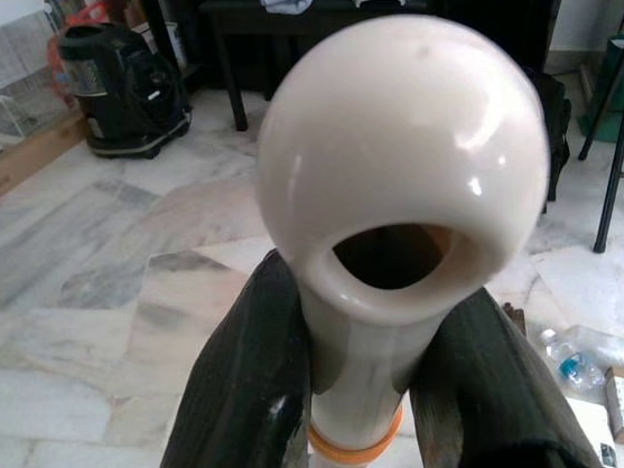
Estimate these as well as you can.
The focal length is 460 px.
What's the distance between pixel (234,230) and pixel (555,297)? Give it in m. Format: JSON
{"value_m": 0.789}
Need to know if pixel (555,297) is further from the camera than pixel (234,230). Format: JSON
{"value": false}
Depth of pixel (604,256) from the viewer? Give it in m. Format: JSON
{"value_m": 1.019}
If I'm looking through this camera, how far away is pixel (176,308)? Give it in m. Format: JSON
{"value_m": 1.037}
